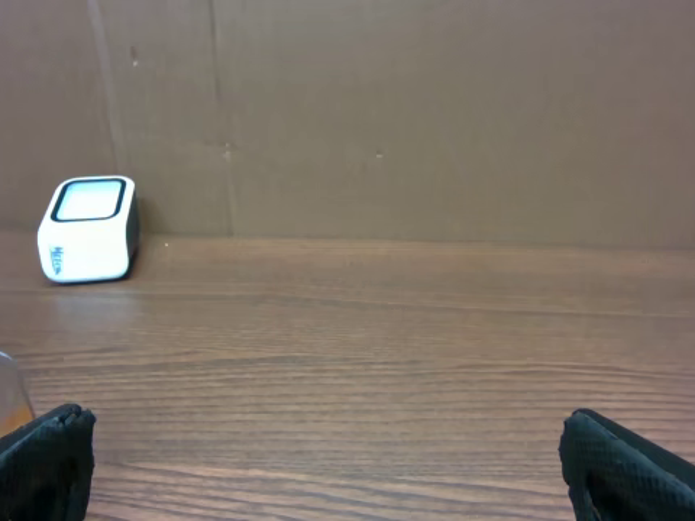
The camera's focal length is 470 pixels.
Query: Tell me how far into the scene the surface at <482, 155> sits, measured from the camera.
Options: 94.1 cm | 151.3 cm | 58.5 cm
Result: 58.5 cm
